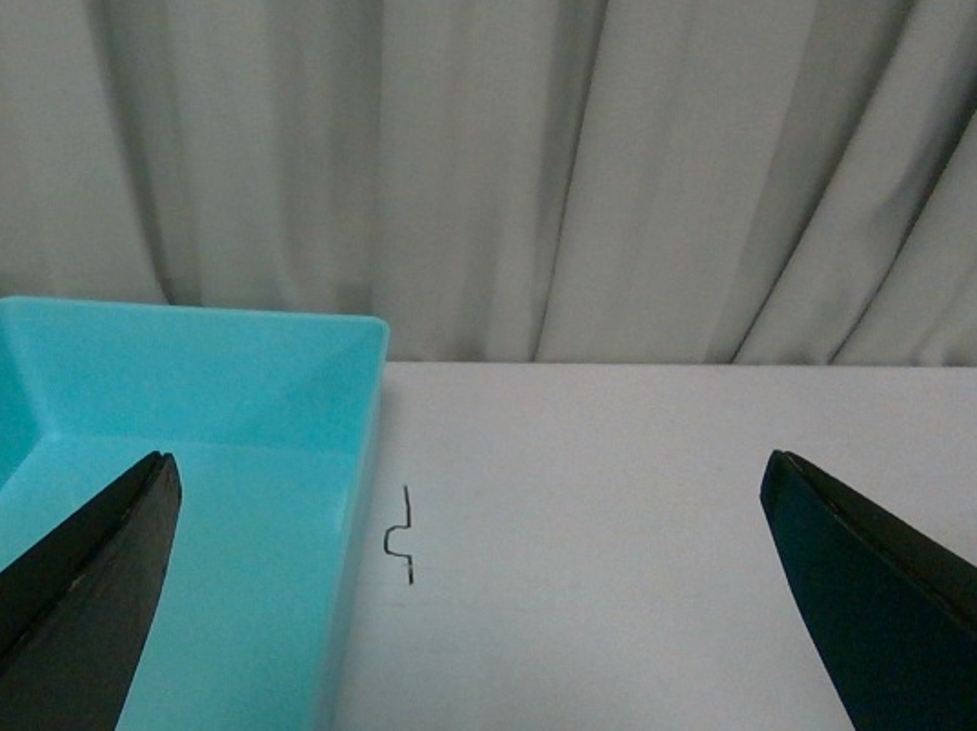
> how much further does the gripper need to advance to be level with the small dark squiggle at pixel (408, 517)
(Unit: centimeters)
23 cm
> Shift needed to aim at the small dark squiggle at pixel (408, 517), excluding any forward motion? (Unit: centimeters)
Left: 0 cm, down: 25 cm
